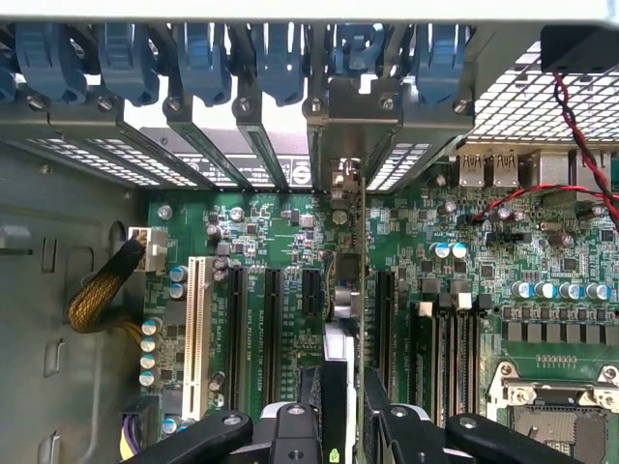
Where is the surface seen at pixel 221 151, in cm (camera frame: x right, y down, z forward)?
(-3.3, -3.2, 14.3)

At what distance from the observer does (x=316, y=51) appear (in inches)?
4.04

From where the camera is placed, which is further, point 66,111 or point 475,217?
point 475,217

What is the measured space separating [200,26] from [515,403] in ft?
0.741

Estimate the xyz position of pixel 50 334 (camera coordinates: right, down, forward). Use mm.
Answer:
(-105, 40, 154)

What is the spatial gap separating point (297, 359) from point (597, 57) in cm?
18.3

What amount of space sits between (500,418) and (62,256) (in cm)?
23.3

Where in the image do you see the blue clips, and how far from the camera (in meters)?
(280, 58), 0.094 meters

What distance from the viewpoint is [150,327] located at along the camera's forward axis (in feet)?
0.683

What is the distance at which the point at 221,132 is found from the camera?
0.123 meters

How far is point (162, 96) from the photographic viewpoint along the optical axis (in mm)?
110

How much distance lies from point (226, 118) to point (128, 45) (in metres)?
0.031

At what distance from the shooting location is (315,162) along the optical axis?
0.152 m

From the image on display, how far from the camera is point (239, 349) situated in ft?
0.697

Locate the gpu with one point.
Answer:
(361, 290)

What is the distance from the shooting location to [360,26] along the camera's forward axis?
94 mm

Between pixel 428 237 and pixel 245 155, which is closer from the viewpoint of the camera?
pixel 245 155

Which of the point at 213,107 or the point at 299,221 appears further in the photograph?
the point at 299,221

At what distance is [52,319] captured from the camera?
0.506 ft

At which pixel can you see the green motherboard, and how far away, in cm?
[280, 242], 21.7 cm
